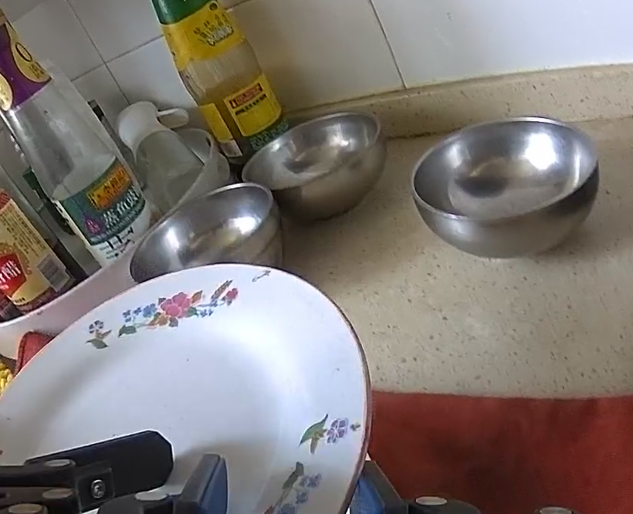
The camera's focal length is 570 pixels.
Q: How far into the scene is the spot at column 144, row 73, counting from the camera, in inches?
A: 24 in
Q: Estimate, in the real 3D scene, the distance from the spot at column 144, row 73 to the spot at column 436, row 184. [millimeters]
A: 410 mm
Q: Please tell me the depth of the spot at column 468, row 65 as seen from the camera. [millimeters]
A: 476 mm
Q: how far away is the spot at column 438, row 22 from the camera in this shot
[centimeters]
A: 46 cm
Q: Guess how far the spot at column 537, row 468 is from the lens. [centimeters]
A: 22 cm
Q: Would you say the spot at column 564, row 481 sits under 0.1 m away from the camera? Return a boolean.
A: false
